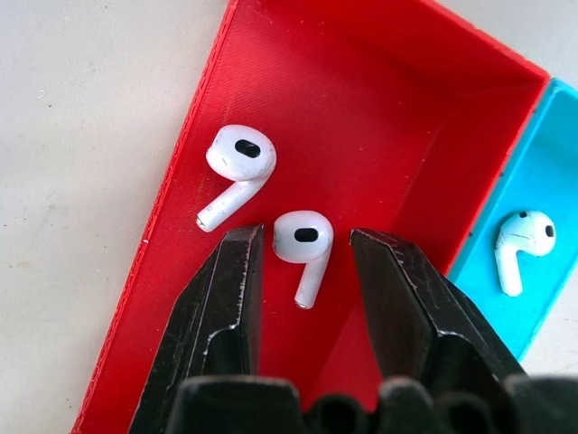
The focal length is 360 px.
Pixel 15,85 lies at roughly 10 centimetres from the camera.
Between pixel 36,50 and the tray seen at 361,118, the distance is 9 centimetres.
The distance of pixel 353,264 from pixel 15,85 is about 11 centimetres.
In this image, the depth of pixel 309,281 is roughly 11 centimetres.
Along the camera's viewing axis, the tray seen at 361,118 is 11 centimetres out.
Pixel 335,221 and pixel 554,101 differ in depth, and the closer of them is pixel 554,101.
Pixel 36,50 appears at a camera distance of 9 centimetres.
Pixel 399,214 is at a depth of 12 centimetres.
